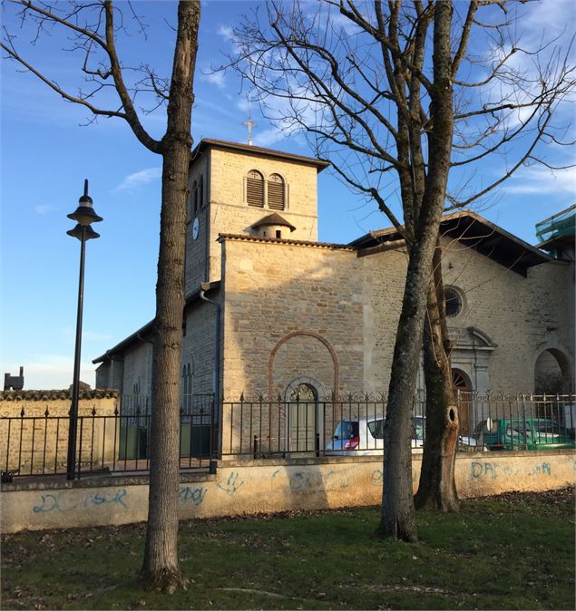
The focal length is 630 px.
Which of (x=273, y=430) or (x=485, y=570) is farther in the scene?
(x=273, y=430)

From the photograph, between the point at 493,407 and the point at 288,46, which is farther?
the point at 493,407

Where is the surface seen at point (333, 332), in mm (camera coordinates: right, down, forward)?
(1351, 797, 18703)

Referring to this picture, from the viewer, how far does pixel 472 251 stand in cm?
2147

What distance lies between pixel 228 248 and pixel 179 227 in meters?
11.9

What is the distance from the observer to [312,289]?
18609 mm

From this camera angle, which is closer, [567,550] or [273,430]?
[567,550]

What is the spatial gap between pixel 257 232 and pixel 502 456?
18967mm

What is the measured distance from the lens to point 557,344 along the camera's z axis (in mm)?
22094

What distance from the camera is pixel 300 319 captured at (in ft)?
60.1

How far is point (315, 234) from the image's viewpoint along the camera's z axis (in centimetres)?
3083

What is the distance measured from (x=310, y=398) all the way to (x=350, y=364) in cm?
161

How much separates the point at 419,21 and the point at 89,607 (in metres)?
8.73

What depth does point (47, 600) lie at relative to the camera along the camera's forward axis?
525 cm

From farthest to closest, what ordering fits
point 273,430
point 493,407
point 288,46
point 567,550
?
point 493,407
point 273,430
point 288,46
point 567,550

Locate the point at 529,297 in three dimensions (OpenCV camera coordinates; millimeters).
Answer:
(8455, -270, 22000)

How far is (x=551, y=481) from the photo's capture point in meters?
11.9

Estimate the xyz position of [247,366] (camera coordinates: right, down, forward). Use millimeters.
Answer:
(-1133, 1699, 17422)

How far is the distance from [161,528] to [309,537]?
2.85 m

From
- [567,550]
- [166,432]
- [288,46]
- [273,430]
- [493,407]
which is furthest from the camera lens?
[493,407]

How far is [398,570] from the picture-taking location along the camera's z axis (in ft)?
20.7

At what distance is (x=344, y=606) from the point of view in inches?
203

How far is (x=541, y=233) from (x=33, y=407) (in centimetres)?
2079
